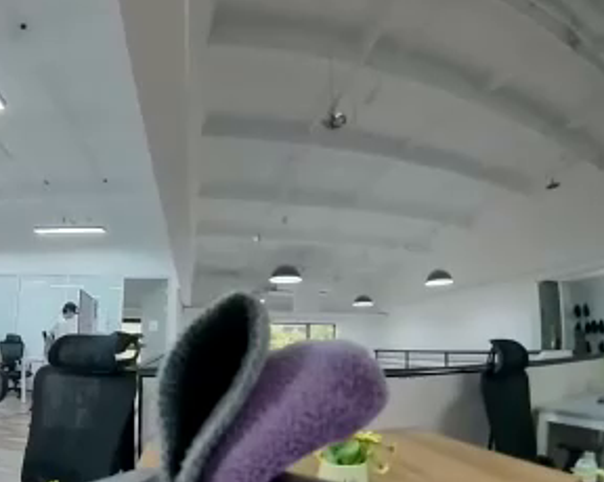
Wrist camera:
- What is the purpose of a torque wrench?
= A torque wrench is used to tighten a bolt or nut to a specified torque.
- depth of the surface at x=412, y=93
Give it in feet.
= 11.2
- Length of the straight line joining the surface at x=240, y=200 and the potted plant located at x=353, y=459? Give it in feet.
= 15.2
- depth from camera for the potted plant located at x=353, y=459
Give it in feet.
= 2.3
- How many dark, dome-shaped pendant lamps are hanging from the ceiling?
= Three dark, dome-shaped pendant lamps are hanging from the ceiling.
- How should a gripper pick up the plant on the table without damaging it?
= It should grasp the pot gently by its sides, keep it upright and avoid squeezing the leaves or flowers.
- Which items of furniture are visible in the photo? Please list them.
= Office chairs, wooden table, white desks
